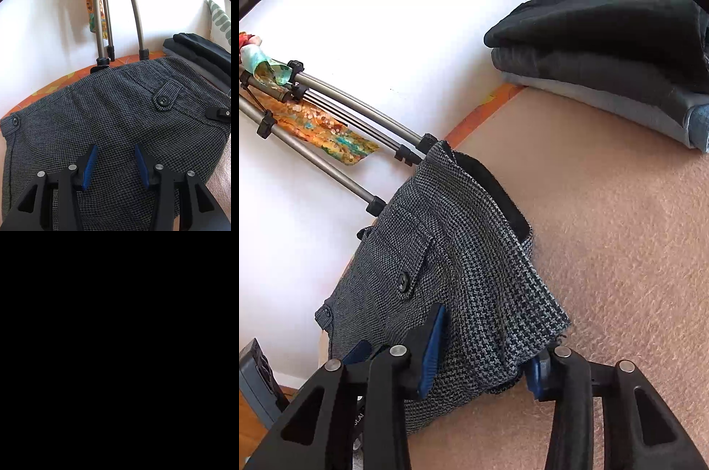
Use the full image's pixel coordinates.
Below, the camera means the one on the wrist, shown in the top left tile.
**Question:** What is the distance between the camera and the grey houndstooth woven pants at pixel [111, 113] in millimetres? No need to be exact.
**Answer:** 134

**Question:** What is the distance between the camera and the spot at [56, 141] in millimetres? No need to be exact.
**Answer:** 125

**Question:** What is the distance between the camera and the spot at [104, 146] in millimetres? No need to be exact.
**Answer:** 115

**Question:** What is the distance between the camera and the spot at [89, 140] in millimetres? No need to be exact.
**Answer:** 121

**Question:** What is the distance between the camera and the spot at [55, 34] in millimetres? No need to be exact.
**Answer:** 194

